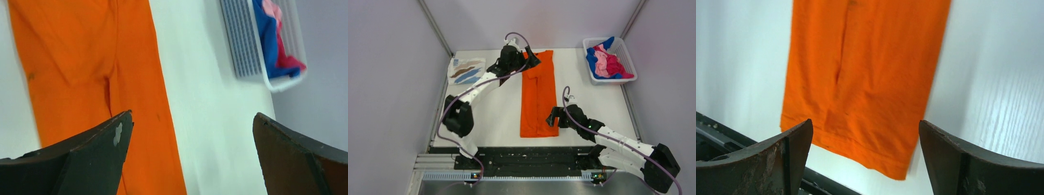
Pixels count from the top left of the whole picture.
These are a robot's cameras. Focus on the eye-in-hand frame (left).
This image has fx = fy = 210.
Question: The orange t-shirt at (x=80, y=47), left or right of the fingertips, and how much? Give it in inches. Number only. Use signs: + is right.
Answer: -6.5

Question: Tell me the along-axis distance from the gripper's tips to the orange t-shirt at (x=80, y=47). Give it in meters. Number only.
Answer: 0.165

